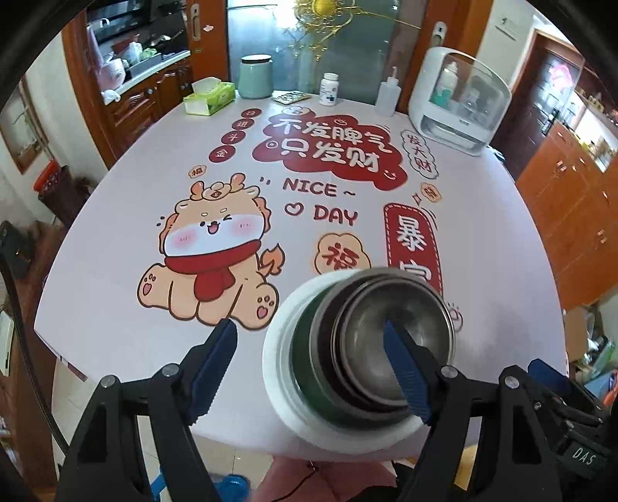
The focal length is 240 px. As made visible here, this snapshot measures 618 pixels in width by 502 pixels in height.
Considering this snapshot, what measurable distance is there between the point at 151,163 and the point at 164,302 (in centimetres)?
34.8

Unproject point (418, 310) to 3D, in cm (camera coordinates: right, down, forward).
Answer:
(10.3, 4.5, 20.1)

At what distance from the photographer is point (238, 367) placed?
0.25 meters

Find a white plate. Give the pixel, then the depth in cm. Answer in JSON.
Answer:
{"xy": [341, 440], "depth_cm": 20.1}

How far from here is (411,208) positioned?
0.40 meters

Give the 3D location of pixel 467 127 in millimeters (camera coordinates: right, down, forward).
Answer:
(447, -374, 470)

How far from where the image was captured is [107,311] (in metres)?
0.26

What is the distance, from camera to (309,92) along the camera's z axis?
2.172 ft

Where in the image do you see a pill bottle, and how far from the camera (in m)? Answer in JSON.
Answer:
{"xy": [329, 90], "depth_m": 0.546}

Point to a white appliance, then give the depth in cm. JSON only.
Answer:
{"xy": [460, 104], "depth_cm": 45.4}

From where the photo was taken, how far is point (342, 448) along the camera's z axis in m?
0.20

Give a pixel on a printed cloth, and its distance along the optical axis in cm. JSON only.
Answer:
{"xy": [216, 247], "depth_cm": 32.7}

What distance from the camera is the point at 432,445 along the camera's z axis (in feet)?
0.14

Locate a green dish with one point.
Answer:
(305,348)

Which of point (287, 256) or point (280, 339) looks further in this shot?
point (287, 256)

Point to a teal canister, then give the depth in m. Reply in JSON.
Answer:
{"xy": [255, 77], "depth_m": 0.530}

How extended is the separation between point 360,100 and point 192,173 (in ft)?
2.03

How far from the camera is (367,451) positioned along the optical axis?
19.5 centimetres

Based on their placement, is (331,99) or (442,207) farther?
(331,99)

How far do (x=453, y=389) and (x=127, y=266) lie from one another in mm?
411

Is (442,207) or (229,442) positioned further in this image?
(442,207)

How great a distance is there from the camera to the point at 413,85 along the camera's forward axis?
1.788ft
